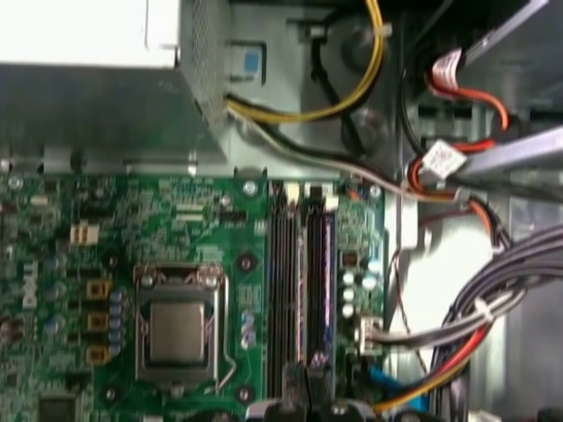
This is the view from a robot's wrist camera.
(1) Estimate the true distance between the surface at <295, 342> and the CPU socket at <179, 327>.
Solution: 2.6 inches.
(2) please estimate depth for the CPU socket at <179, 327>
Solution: 8.9 inches.
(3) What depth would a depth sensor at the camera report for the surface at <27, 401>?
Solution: 8.9 inches.
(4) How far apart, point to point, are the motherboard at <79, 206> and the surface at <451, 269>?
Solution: 9.0 inches.
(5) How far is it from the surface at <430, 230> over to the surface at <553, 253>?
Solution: 3.4 inches.
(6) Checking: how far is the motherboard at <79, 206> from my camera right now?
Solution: 9.1 inches.
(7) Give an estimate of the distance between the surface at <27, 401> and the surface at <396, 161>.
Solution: 10.1 inches.
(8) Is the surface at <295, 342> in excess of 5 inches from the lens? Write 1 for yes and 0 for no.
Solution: 1
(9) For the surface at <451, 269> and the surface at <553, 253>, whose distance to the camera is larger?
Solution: The surface at <451, 269>.
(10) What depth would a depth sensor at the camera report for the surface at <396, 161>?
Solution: 9.9 inches.
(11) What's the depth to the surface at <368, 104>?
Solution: 10.0 inches.
